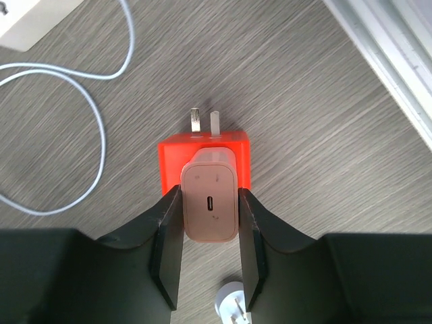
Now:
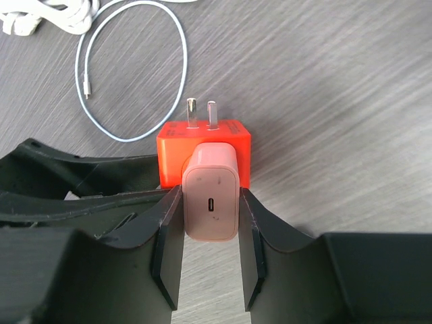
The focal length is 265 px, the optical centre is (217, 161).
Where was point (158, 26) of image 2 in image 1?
[66, 97]
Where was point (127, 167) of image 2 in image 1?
hidden
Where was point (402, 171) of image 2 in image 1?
[303, 223]
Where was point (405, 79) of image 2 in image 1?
[297, 155]
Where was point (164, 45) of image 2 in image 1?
[76, 117]
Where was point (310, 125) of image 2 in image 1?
hidden
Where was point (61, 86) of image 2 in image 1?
out of view
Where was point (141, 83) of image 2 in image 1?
[54, 154]
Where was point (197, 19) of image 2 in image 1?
[110, 94]
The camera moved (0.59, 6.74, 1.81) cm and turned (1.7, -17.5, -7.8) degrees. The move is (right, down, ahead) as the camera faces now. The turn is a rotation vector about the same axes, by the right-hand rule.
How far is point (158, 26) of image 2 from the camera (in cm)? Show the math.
In image 1: (66, 97)
Lens distortion: small
Without the rotation = (66, 97) rotated by (-1.7, 17.5, 7.8) degrees = (168, 99)
Parallax in y = 99 - 26 = 73 px
Pixels from centre = 99 - 161 = -62 px
Depth = (focal length · move down - pixels from centre · move ahead) / parallax = (265 · 6.74 - (-62) · 1.81) / 73 = (1786.1 - (-112.22)) / 73 = 1898.32 / 73 = 26.0 cm
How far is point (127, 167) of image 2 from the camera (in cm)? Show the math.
In image 1: hidden, so can't triangulate
Estimated depth ≈ 21.7 cm
